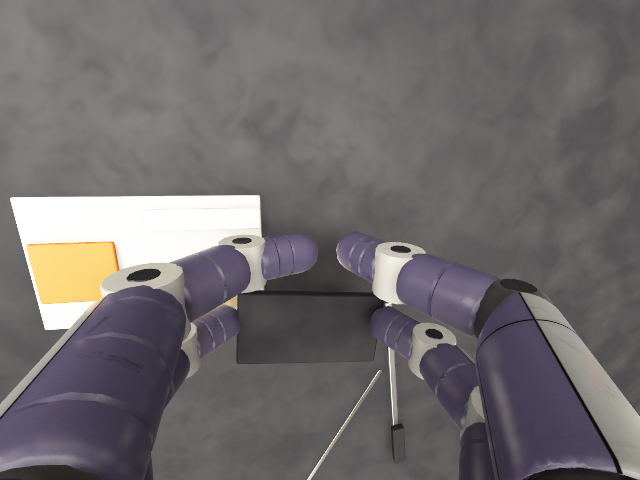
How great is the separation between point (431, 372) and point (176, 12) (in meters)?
0.288

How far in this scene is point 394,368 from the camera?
301 mm

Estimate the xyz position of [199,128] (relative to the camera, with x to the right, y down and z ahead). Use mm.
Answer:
(-93, -86, 217)

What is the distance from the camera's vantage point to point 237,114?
0.219 meters

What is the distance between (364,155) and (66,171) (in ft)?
0.760

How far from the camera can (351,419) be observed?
0.314 m

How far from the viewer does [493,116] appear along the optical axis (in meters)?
0.254

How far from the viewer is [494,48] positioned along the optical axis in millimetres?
239

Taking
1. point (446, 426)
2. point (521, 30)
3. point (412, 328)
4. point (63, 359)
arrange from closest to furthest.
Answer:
point (63, 359) → point (412, 328) → point (521, 30) → point (446, 426)

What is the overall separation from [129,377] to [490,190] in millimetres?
305

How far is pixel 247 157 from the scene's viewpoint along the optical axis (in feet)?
0.748

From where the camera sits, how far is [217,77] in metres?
0.210

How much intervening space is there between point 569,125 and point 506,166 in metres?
0.072

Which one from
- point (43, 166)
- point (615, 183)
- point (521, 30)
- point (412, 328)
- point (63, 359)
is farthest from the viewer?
point (615, 183)

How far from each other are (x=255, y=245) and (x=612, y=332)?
0.460 m

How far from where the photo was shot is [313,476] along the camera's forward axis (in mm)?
326

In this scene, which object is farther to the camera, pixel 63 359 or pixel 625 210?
pixel 625 210

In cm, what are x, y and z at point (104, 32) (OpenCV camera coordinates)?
(-14.8, -14.3, 19.3)

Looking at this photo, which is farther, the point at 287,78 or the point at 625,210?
the point at 625,210

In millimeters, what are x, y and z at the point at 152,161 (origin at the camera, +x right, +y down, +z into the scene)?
(-130, -61, 217)

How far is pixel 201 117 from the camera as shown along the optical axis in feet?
0.706

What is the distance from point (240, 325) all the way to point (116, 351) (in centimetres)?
13.7

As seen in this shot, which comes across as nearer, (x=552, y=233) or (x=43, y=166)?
(x=43, y=166)
